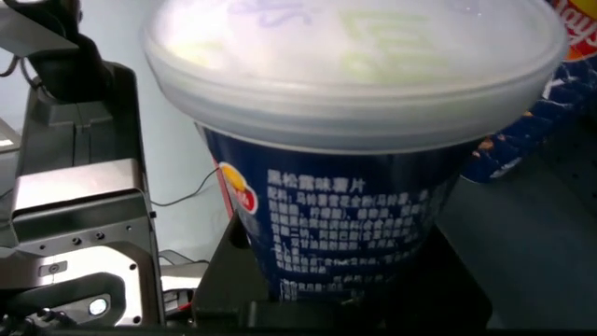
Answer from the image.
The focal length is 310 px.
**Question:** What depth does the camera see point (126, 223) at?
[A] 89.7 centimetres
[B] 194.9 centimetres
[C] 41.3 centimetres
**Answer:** C

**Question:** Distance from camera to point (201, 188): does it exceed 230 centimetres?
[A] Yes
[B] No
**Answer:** B

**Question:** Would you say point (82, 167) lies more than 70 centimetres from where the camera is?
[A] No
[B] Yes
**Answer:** A

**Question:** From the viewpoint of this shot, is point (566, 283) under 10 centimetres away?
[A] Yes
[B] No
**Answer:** B

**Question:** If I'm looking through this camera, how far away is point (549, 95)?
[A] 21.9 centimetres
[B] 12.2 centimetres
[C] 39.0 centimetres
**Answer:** A

